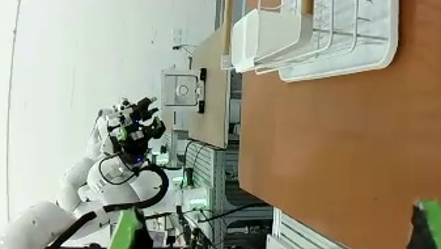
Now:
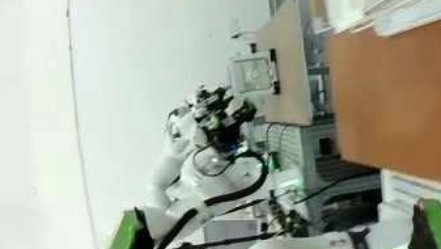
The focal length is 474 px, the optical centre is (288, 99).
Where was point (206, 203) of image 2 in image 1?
[104, 209]
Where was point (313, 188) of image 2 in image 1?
[219, 209]
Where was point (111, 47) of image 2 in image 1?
[55, 38]
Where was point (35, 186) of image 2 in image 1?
out of view
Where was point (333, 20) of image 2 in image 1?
[233, 61]
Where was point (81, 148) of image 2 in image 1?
[9, 133]
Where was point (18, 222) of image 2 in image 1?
out of view
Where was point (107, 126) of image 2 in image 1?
[38, 115]
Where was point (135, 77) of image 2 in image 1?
[72, 72]
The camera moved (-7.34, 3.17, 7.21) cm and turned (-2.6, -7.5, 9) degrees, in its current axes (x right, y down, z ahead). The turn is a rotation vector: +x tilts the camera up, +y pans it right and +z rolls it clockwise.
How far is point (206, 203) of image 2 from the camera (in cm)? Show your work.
In image 1: (104, 209)
Lens distortion: too large to triangulate
Depth ≈ 118.9 cm
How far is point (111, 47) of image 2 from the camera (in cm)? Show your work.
In image 1: (55, 38)
Lens distortion: too large to triangulate
Depth ≈ 510.8 cm
